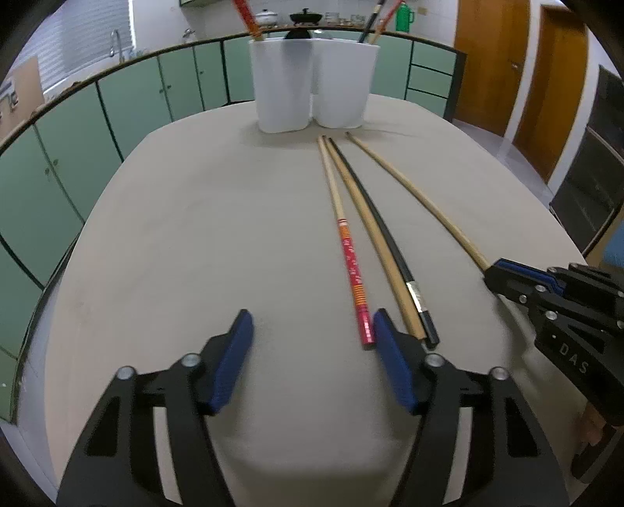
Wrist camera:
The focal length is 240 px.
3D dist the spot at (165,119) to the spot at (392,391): 186.3 cm
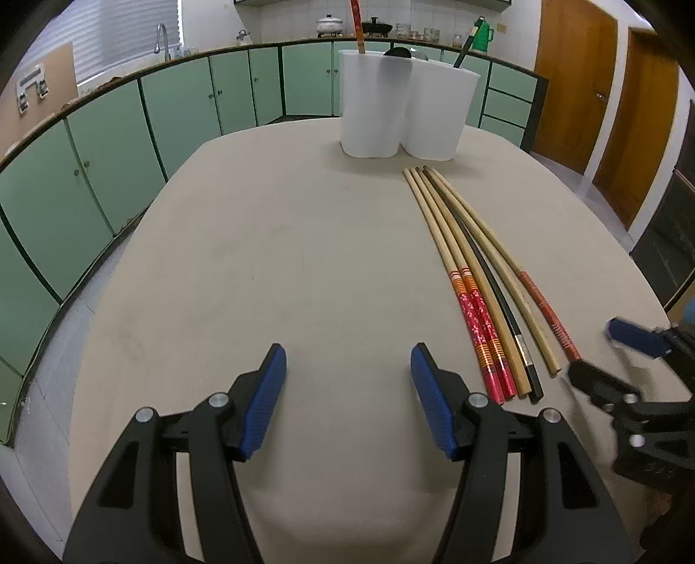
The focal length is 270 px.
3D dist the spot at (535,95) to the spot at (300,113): 199.8 cm
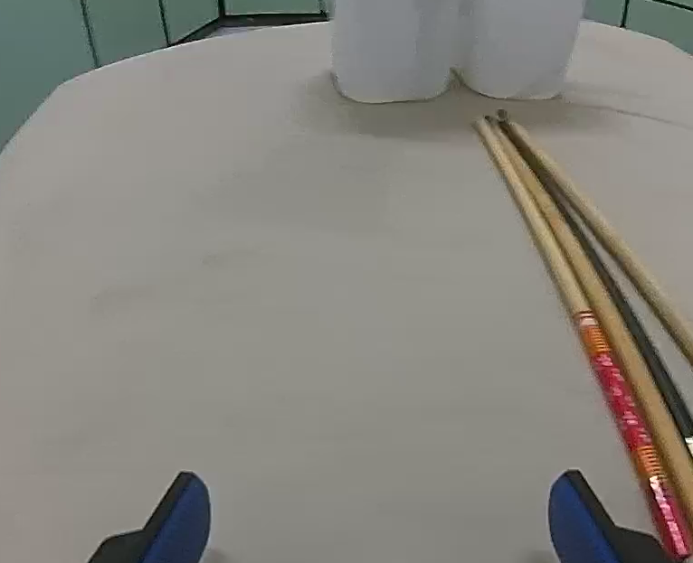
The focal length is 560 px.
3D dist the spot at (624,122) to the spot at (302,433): 26.1 cm
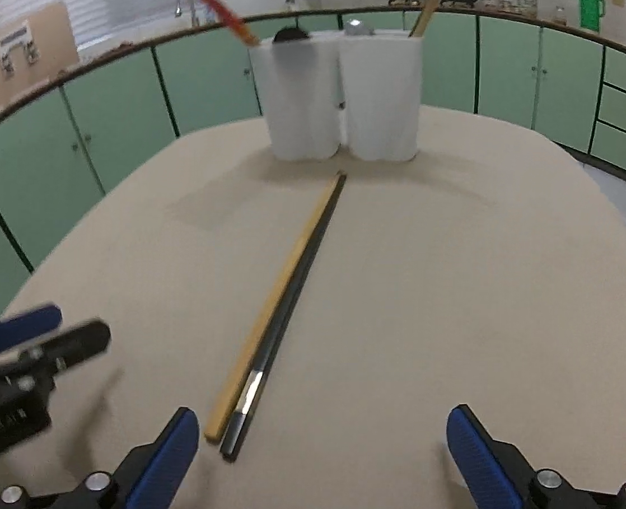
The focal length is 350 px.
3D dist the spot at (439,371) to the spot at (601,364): 8.9 cm
